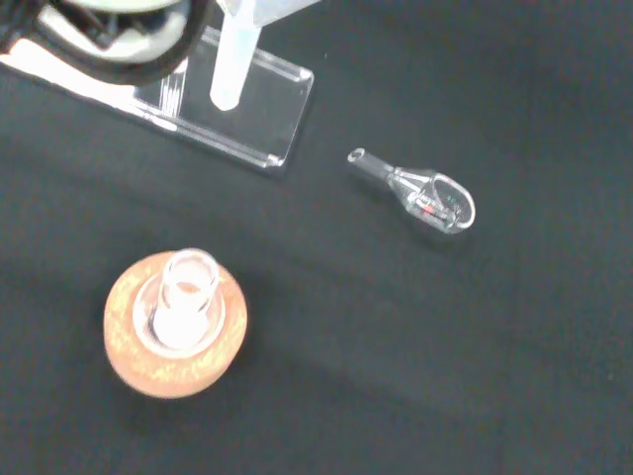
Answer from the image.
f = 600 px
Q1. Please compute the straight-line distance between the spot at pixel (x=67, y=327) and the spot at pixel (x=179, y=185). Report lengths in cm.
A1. 11.9

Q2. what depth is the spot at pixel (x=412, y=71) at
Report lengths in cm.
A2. 53.5

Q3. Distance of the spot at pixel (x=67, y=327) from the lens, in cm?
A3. 35.3

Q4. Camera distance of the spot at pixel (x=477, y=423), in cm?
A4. 40.7

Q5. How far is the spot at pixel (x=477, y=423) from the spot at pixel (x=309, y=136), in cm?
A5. 24.1

